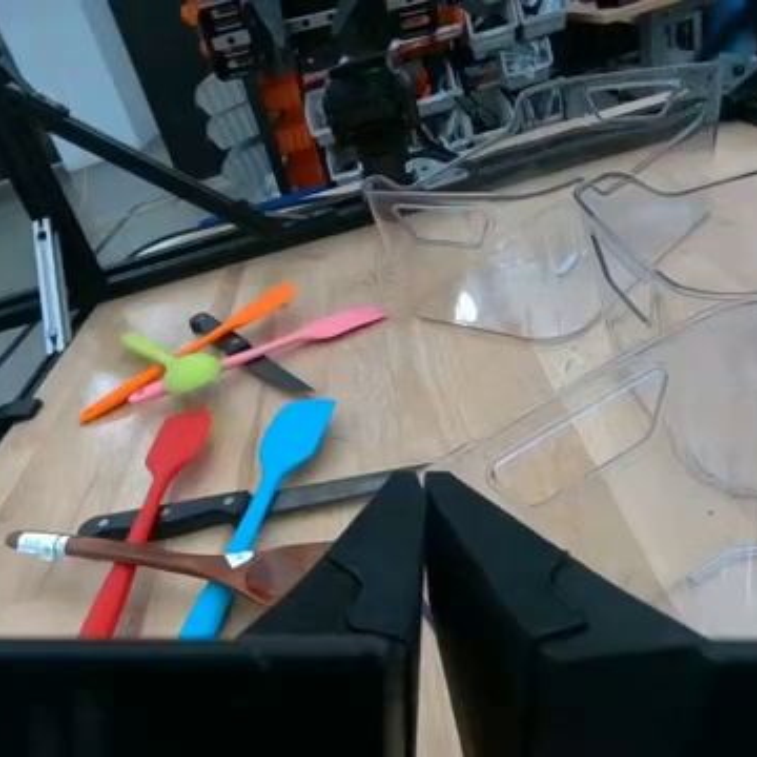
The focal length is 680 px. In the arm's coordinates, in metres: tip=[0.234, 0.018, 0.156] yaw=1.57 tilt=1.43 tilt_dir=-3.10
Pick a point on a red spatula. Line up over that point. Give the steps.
Red spatula: pixel (183, 432)
Going straight down, the gripper lands: below the picture
Offset right in the picture ≈ -0.169 m
Offset up in the picture ≈ 0.287 m
Picture right, in the arm's axes = (cos(yaw), sin(yaw)) = (cos(1.57), sin(1.57)) = (0.001, 1.000)
Picture up, in the arm's axes = (-sin(yaw), cos(yaw)) = (-1.000, 0.001)
Move = offset right × picture right + offset up × picture up = -0.169 × (0.001, 1.000) + 0.287 × (-1.000, 0.001) = (-0.287, -0.169) m
New position = tip + move = (0.234, 0.018) + (-0.287, -0.169) = (-0.053, -0.151) m
Length of the move = √((-0.287)² + (-0.169)²) = 0.333 m
Lined up to begin with (within 0.02 m)? 0.333 ≥ 0.02, so no
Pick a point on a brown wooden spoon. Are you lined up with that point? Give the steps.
Brown wooden spoon: pixel (257, 575)
Going straight down, the gripper lands: below the picture
Offset right in the picture ≈ -0.100 m
Offset up in the picture ≈ 0.143 m
Picture right, in the arm's axes = (cos(yaw), sin(yaw)) = (cos(1.57), sin(1.57)) = (0.001, 1.000)
Picture up, in the arm's axes = (-sin(yaw), cos(yaw)) = (-1.000, 0.001)
Move = offset right × picture right + offset up × picture up = -0.100 × (0.001, 1.000) + 0.143 × (-1.000, 0.001) = (-0.143, -0.100) m
New position = tip + move = (0.234, 0.018) + (-0.143, -0.100) = (0.091, -0.082) m
Length of the move = √((-0.143)² + (-0.100)²) = 0.174 m
Lined up (within 0.02 m)? 0.174 ≥ 0.02, so no
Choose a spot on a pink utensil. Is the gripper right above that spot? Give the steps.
Pink utensil: pixel (360, 316)
Going straight down, the gripper lands: below the picture
Offset right in the picture ≈ -0.050 m
Offset up in the picture ≈ 0.422 m
Picture right, in the arm's axes = (cos(yaw), sin(yaw)) = (cos(1.57), sin(1.57)) = (0.001, 1.000)
Picture up, in the arm's axes = (-sin(yaw), cos(yaw)) = (-1.000, 0.001)
Move = offset right × picture right + offset up × picture up = -0.050 × (0.001, 1.000) + 0.422 × (-1.000, 0.001) = (-0.422, -0.050) m
New position = tip + move = (0.234, 0.018) + (-0.422, -0.050) = (-0.188, -0.032) m
Length of the move = √((-0.422)² + (-0.050)²) = 0.425 m
Lined up (within 0.02 m)? 0.425 ≥ 0.02, so no
